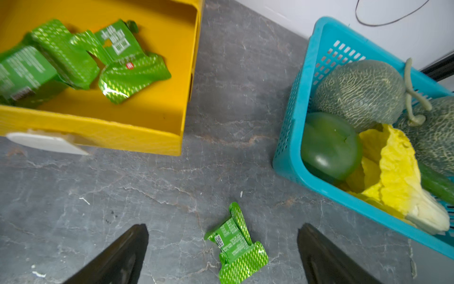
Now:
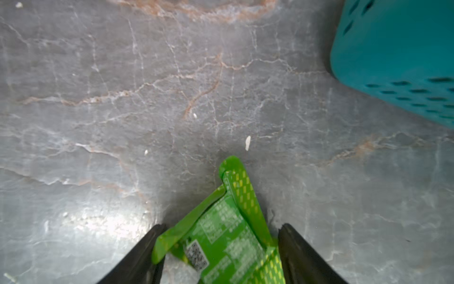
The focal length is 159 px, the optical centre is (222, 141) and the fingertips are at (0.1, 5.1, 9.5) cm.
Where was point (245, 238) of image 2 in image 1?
[238, 237]
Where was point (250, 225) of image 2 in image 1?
[241, 232]
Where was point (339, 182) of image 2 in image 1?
[280, 216]
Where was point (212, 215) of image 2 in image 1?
[225, 225]
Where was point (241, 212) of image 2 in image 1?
[237, 226]
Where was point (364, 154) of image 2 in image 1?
[289, 204]
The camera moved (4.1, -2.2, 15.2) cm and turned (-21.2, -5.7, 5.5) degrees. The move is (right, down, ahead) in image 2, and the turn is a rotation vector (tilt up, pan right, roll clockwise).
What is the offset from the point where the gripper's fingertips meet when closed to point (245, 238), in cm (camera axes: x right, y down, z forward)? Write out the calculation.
Same point in image 1: (238, 237)
Lens distortion: small, but non-square pixels can throw off triangulation
Depth by eye ≈ 8.7 cm
Right of the camera ≈ 1.3 cm
Down from the camera ≈ 5.0 cm
From the fingertips = (right, down, depth) - fingertips = (1.3, 5.0, 8.7) - (0.1, 5.1, 9.5) = (1.2, -0.1, -0.8) cm
Would closing now pinch that exact spot? yes
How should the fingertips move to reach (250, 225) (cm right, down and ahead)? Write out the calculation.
Same point in image 1: (241, 232)
Lens distortion: small, but non-square pixels can throw off triangulation
Depth by eye ≈ 9.0 cm
Right of the camera ≈ 1.6 cm
Down from the camera ≈ 4.4 cm
From the fingertips = (right, down, depth) - fingertips = (1.6, 4.4, 9.0) - (0.1, 5.1, 9.5) = (1.5, -0.7, -0.5) cm
Would closing now pinch that exact spot? yes
